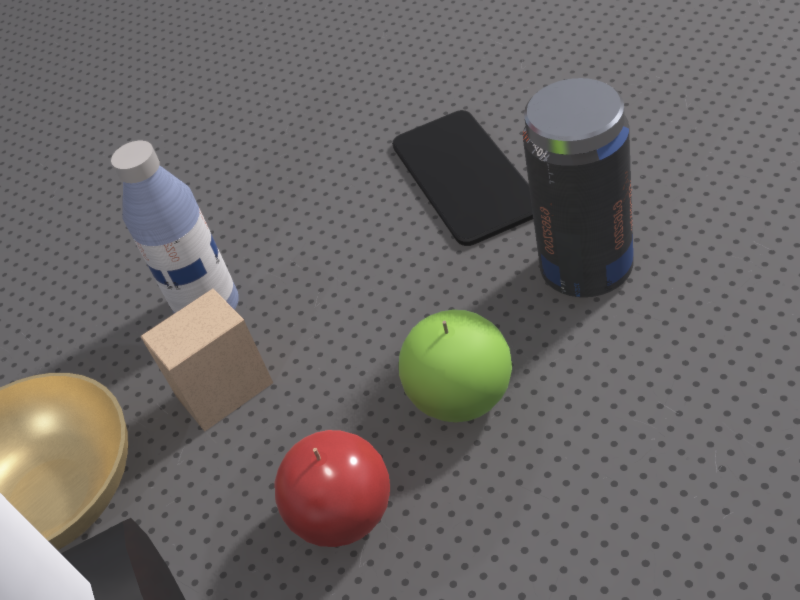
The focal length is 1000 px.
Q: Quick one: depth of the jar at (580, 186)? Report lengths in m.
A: about 0.647 meters
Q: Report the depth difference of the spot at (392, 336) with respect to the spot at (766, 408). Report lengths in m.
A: about 0.102 meters
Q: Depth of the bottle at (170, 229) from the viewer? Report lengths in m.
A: about 0.712 meters
